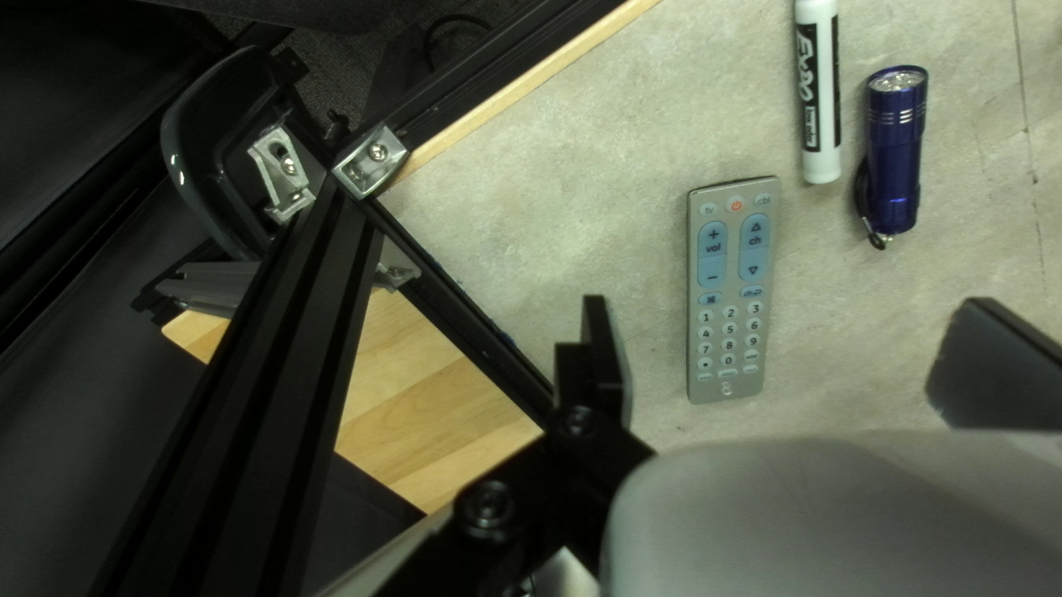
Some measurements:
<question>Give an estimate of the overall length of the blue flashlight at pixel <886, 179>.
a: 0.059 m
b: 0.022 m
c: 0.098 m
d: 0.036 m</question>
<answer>c: 0.098 m</answer>
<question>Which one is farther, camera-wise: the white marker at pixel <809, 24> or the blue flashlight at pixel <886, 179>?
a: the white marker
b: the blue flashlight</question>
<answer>b: the blue flashlight</answer>
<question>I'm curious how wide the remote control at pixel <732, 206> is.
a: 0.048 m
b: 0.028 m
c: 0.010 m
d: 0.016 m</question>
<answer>a: 0.048 m</answer>
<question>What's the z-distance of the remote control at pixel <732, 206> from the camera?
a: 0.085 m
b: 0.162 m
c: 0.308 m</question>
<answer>c: 0.308 m</answer>
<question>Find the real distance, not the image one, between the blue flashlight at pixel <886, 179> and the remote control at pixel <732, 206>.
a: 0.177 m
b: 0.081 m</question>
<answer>b: 0.081 m</answer>
